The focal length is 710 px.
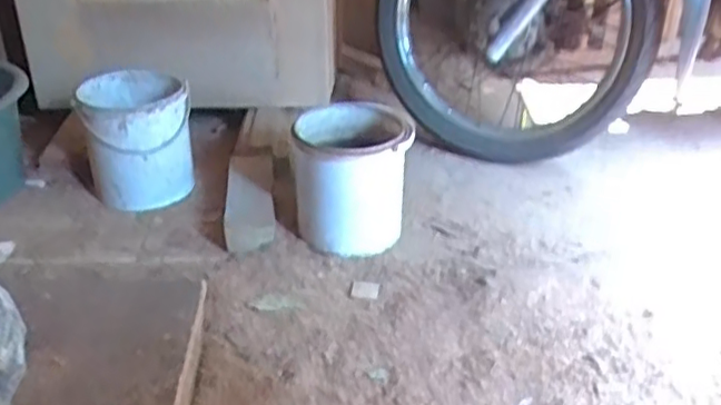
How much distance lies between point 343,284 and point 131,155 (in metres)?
0.385

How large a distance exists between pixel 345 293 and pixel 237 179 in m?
0.248

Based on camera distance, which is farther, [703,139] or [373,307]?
[703,139]

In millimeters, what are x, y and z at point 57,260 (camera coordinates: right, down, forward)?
(-442, 85, 1037)

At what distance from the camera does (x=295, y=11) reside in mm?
1304

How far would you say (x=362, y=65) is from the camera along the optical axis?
151.3 centimetres

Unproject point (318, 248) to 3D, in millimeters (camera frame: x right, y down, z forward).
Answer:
(-66, 73, 1118)

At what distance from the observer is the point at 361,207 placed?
41.98 inches

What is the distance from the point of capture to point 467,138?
1.336 meters

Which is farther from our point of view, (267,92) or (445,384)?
(267,92)

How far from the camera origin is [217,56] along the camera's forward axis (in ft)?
4.140

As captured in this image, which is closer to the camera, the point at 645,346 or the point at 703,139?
the point at 645,346

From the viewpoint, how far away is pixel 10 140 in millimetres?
1140

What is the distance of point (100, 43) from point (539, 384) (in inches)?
35.52

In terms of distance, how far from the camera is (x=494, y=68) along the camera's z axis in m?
1.317

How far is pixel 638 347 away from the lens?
91.9cm

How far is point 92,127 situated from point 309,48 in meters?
0.437

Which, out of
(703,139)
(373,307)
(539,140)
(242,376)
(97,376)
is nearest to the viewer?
(97,376)

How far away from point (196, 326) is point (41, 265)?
1.239 ft

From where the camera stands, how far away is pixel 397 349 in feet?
3.101

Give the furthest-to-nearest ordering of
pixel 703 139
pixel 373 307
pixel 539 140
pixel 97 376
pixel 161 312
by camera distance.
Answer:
1. pixel 703 139
2. pixel 539 140
3. pixel 373 307
4. pixel 161 312
5. pixel 97 376

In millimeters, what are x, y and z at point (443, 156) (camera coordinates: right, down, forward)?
(159, -89, 1364)

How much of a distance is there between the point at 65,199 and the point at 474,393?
2.401ft
